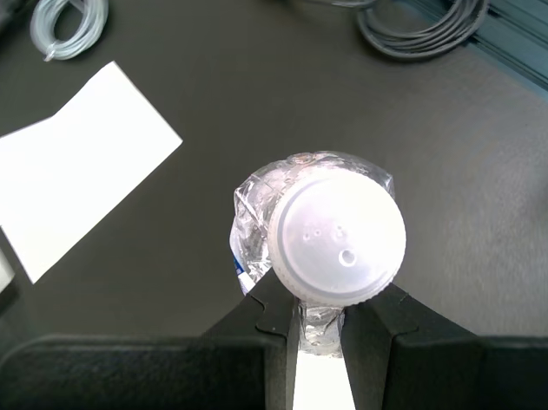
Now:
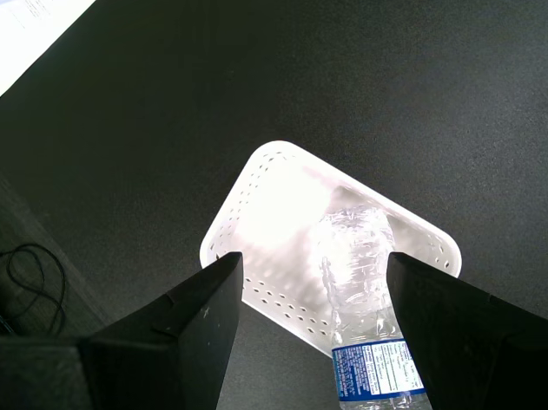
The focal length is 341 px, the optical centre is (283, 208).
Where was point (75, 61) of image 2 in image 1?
[109, 238]
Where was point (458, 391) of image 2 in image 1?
on the gripper
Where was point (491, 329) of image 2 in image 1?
on the gripper
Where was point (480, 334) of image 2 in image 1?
on the gripper
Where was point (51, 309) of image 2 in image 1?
out of view
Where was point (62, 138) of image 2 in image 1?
[94, 299]
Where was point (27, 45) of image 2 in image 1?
[76, 227]
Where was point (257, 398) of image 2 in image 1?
out of view
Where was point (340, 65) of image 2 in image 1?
hidden
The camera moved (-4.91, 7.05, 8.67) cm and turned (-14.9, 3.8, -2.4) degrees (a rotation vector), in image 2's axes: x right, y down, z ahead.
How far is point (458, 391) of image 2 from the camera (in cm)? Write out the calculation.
Same point in image 1: it moves with the camera, so can't triangulate
Depth ≈ 7.0 cm
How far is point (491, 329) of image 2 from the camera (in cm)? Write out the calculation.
Same point in image 1: it moves with the camera, so can't triangulate
Depth ≈ 6.0 cm
